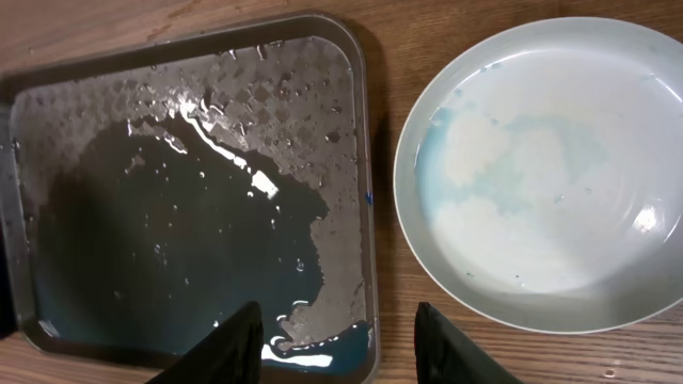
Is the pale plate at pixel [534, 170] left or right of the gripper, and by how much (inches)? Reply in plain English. Lining my fingers up with the pale plate at pixel [534, 170] takes a sideways move of 5.0 inches right.
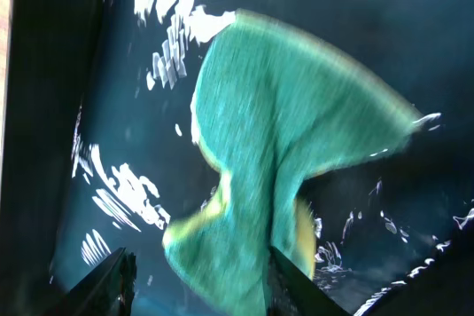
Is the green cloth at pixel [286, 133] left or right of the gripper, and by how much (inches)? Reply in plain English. Lining my fingers up with the green cloth at pixel [286, 133] takes a sideways move of 1.2 inches right.
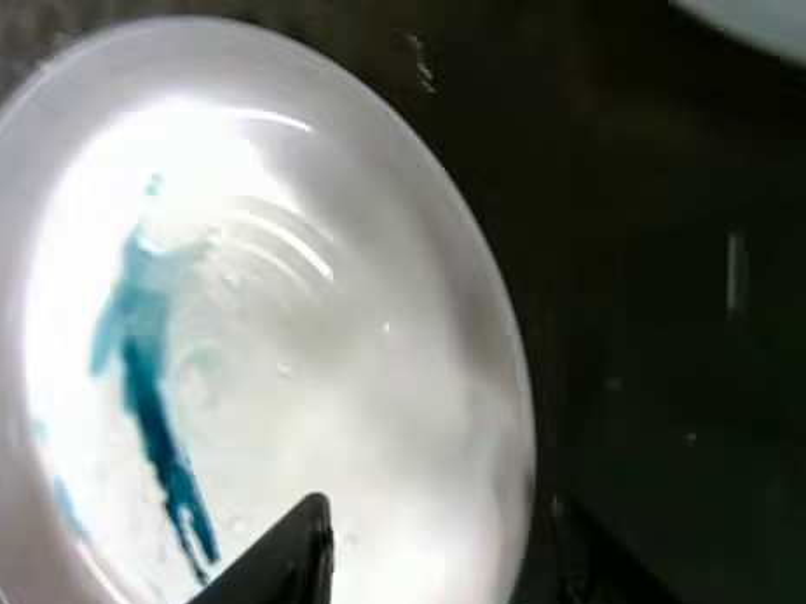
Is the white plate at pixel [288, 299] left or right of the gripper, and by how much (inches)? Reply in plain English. Lining my fingers up with the white plate at pixel [288, 299] takes a sideways move of 1.5 inches left.
